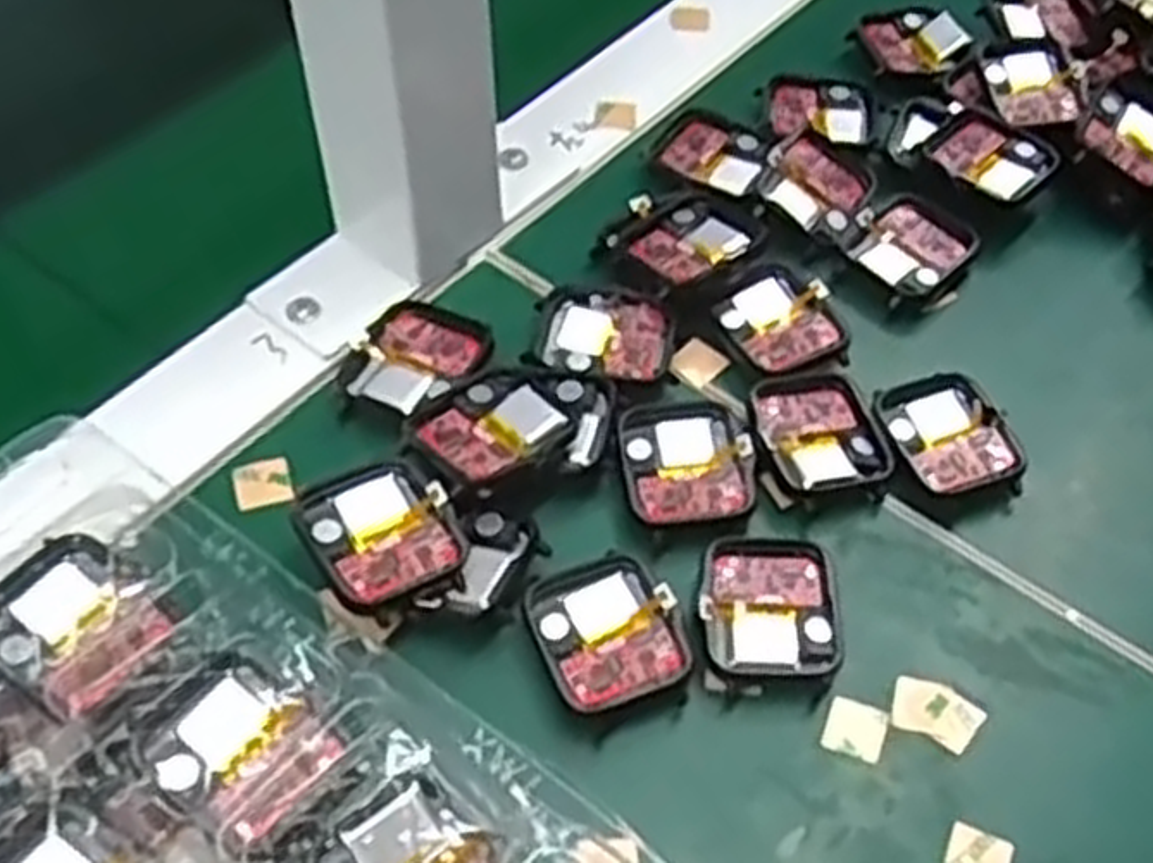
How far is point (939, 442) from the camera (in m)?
0.394
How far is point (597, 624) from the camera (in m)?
0.344
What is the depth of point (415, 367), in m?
0.394
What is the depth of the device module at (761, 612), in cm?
35.7
